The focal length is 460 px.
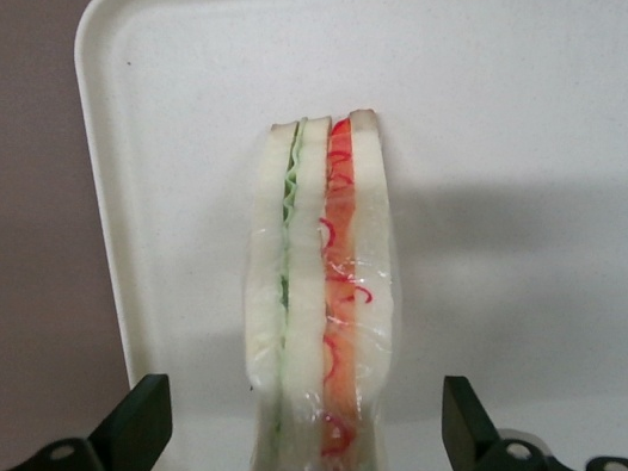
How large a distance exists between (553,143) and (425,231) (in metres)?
0.067

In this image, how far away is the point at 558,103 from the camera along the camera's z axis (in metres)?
0.190

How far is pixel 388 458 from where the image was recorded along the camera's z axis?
0.237 m

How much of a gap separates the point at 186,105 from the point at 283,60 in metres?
0.048

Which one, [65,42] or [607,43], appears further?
[65,42]

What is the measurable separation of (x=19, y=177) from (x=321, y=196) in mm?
155

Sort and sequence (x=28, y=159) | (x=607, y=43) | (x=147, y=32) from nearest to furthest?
(x=607, y=43) < (x=147, y=32) < (x=28, y=159)

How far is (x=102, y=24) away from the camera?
20.3cm

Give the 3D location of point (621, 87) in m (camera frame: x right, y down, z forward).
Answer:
(0.129, -0.062, 0.185)

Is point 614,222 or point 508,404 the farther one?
point 508,404

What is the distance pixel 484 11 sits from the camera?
0.185 m

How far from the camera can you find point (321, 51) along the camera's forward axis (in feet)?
0.647

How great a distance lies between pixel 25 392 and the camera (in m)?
0.257

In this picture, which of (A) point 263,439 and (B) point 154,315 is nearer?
(A) point 263,439

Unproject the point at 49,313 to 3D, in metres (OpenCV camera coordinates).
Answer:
(-0.135, 0.040, 0.245)

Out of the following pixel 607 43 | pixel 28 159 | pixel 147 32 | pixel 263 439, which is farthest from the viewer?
pixel 28 159

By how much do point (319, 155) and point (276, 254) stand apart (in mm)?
49

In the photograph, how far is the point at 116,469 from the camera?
11.8 cm

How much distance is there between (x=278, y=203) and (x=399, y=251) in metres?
0.066

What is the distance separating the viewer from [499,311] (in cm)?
21.3

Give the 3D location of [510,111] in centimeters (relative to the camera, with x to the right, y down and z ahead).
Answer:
(8.4, -5.3, 19.3)

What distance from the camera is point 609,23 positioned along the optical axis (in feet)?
0.593

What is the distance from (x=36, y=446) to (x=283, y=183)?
212 millimetres
